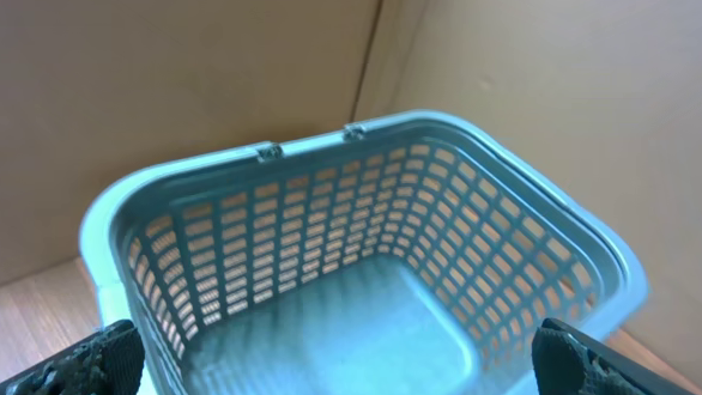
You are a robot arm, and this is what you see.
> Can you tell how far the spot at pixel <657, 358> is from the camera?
63.6 centimeters
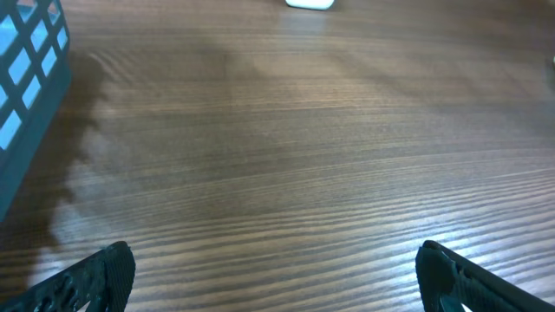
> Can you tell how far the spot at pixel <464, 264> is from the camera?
7.4 centimeters
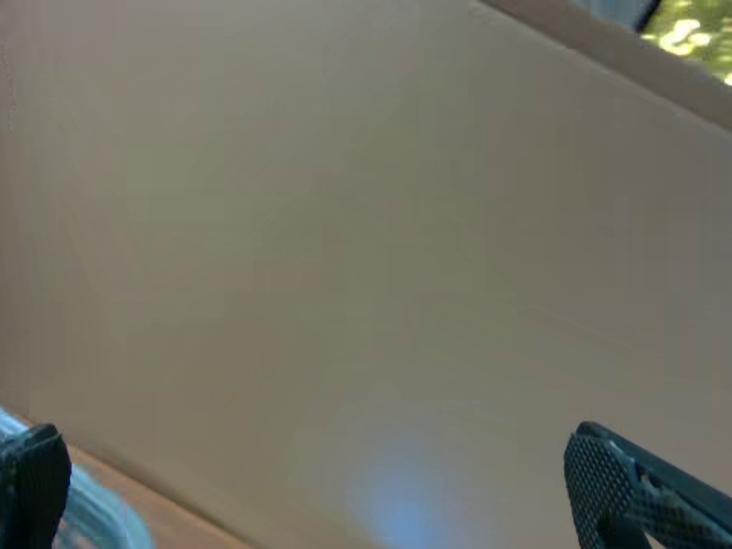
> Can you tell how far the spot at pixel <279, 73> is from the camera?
49.0 centimeters
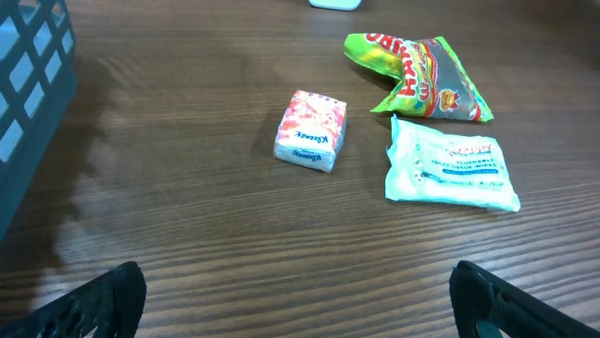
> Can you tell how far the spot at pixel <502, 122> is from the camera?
38.5 centimeters
